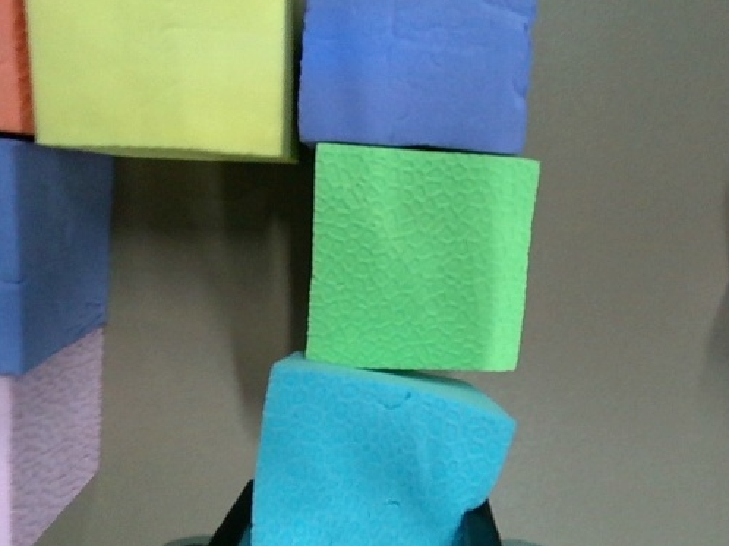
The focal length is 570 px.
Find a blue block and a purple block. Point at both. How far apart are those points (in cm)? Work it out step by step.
Blue block: at (375, 461), depth: about 12.9 cm
Purple block: at (417, 41), depth: about 13.8 cm
Offset across the image: about 10.1 cm
Depth offset = 13.8 - 12.9 = 0.9 cm
Straight-line distance = sqrt(offset across the image^2 + depth offset^2) = sqrt(10.1^2 + 0.9^2) = 10.1 cm
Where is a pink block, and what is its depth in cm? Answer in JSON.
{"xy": [13, 441], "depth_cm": 15.7}
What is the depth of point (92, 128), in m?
0.14
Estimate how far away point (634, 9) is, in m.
0.20
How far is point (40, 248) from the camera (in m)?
0.15
